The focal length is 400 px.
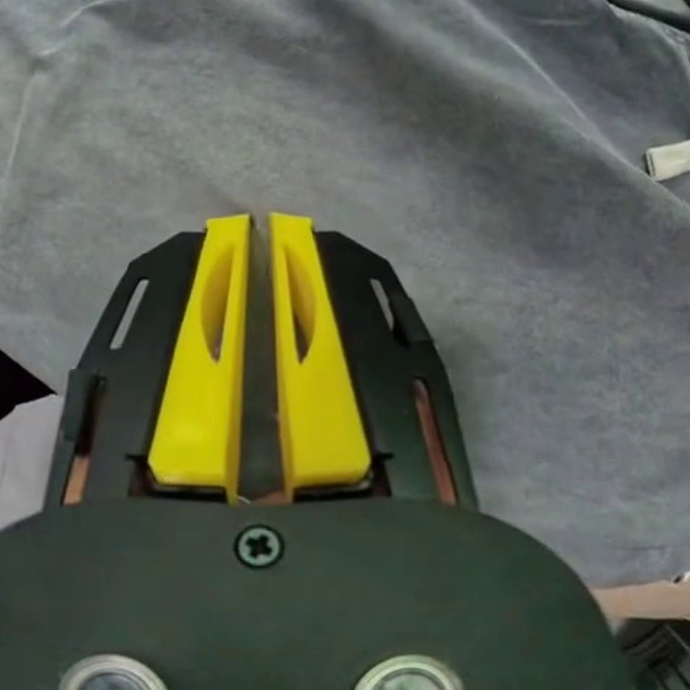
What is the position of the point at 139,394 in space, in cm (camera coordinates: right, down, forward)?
(-3.8, 1.1, 7.0)

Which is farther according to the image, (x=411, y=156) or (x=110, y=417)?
(x=411, y=156)

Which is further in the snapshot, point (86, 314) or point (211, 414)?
point (86, 314)

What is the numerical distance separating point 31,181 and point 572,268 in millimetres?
247

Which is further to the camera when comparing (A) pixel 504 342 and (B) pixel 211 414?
(A) pixel 504 342

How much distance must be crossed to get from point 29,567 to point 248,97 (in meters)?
0.17

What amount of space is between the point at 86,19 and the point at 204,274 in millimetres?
193

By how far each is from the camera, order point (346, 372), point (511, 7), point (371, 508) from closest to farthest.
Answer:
point (371, 508), point (346, 372), point (511, 7)

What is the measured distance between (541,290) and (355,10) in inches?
5.22

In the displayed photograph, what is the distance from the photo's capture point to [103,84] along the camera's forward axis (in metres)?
0.14

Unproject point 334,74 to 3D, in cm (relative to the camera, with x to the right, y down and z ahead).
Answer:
(0.0, -10.6, 13.5)

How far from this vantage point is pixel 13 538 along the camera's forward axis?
0.143ft

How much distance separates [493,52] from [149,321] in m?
0.16

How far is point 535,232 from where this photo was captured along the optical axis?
0.447 ft

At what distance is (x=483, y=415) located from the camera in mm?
145

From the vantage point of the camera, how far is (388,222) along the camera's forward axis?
0.14 meters

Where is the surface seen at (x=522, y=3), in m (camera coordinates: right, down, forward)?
(0.088, -0.139, 0.126)

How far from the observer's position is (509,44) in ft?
0.42

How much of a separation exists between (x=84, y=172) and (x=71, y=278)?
5.1 centimetres

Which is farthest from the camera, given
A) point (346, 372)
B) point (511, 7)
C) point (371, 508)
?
point (511, 7)

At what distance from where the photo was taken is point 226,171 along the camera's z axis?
144 millimetres

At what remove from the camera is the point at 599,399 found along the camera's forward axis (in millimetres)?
140

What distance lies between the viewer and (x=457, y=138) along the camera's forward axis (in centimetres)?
13.2
